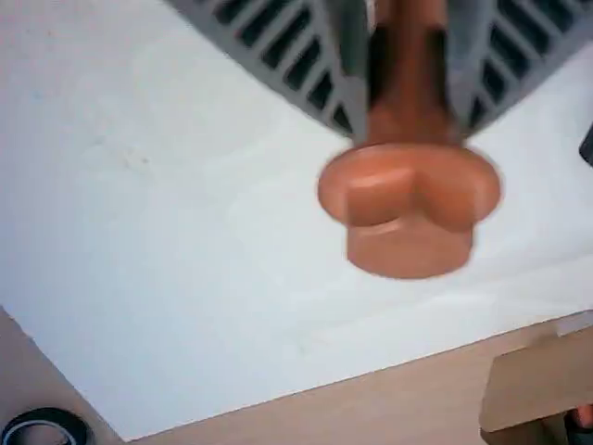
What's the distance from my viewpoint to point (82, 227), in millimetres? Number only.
271
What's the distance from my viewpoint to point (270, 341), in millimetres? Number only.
288
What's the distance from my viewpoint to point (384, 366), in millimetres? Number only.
290
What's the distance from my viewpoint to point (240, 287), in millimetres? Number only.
284
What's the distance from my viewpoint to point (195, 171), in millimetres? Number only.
253
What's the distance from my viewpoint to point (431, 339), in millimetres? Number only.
288
